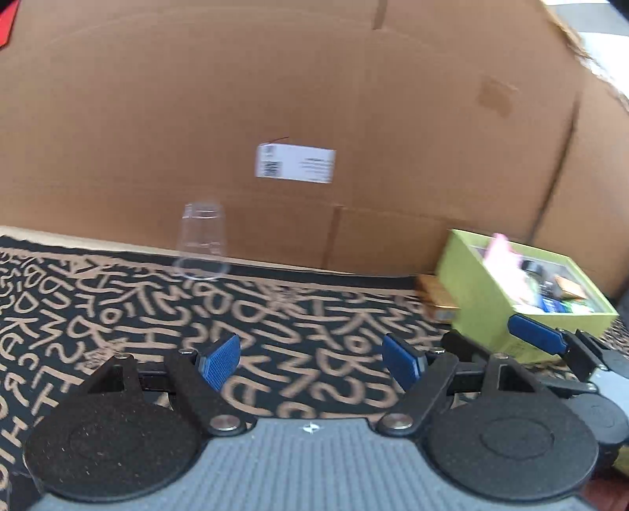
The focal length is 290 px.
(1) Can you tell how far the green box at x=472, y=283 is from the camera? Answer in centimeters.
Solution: About 29.7 centimeters.
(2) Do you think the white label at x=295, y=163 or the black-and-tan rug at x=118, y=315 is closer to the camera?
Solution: The black-and-tan rug.
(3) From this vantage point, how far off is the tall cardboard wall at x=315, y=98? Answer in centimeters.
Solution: About 26.8 centimeters.
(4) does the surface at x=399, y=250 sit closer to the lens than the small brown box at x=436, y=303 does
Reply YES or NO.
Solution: NO.
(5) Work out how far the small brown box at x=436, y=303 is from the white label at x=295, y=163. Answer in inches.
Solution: About 8.9 inches.
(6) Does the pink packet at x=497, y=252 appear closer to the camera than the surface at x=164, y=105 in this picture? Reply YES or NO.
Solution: NO.
